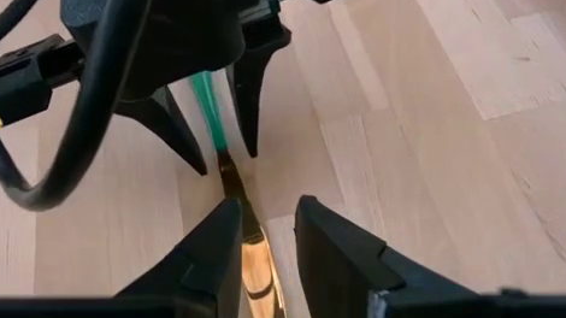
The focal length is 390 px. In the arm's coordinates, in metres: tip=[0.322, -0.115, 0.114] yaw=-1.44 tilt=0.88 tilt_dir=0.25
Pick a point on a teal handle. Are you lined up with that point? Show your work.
Teal handle: at (219, 141)
Going straight down, the gripper lands at: (280, 293)
Offset right in the picture: about -0.033 m
Offset up in the picture: about 0.093 m
Picture right, in the arm's axes = (cos(yaw), sin(yaw)) = (cos(-1.44), sin(-1.44)) = (0.130, -0.991)
Picture up, in the arm's axes = (-sin(yaw), cos(yaw)) = (0.991, 0.130)
Move = offset right * picture right + offset up * picture up = -0.033 * (0.130, -0.991) + 0.093 * (0.991, 0.130) = (0.088, 0.045) m
Goal = tip + move = (0.322, -0.115) + (0.088, 0.045) = (0.410, -0.070) m
Length of the move = sqrt(0.088^2 + 0.045^2) = 0.099 m
Lined up (within 0.02 m)? 0.099 >= 0.02, so no
